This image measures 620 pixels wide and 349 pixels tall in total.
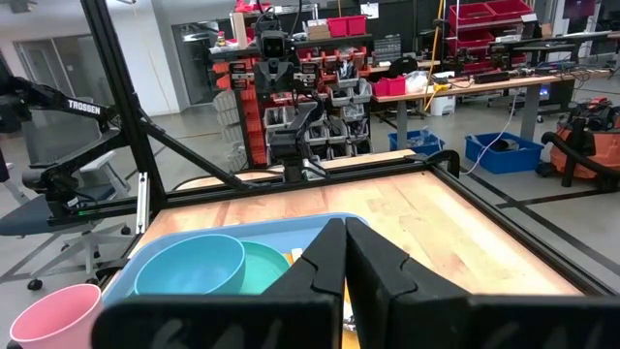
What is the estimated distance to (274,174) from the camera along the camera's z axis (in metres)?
0.90

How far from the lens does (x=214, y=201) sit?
81.4 cm

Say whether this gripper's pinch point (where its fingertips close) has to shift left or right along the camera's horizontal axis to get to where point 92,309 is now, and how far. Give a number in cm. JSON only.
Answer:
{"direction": "left", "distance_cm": 25.7}

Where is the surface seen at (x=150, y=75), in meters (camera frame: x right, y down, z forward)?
(-2.624, -1.650, 5.073)

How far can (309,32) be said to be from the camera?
7.013ft

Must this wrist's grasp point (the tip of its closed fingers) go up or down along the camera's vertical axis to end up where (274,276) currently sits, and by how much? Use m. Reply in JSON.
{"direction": "down", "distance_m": 0.144}

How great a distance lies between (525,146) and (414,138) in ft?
3.13

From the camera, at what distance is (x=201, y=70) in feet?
17.05

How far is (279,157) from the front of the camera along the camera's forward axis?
0.82 metres

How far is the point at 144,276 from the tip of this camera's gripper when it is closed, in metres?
0.42

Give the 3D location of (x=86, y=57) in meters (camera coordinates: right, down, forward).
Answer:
(-3.389, -1.788, 4.668)

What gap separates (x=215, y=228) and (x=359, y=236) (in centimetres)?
60.6

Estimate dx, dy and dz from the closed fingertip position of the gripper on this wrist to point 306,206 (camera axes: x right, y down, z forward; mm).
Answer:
(-22, 52, 631)

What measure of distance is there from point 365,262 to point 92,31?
0.80 metres

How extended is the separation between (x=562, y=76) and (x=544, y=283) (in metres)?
2.66

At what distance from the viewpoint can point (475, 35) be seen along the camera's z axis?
14.776 ft

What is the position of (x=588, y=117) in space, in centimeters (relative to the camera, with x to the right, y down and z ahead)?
(192.6, -40.6, 214.9)

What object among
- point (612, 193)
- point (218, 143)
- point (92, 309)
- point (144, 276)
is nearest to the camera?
point (92, 309)

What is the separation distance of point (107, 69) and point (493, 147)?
2.95m

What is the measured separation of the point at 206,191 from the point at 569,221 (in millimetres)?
2155

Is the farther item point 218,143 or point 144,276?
point 218,143

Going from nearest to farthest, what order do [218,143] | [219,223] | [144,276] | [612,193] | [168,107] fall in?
[144,276]
[219,223]
[612,193]
[218,143]
[168,107]

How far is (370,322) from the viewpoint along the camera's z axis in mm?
73

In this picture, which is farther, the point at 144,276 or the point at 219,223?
the point at 219,223

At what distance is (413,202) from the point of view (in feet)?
2.29

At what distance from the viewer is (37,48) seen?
4500 millimetres
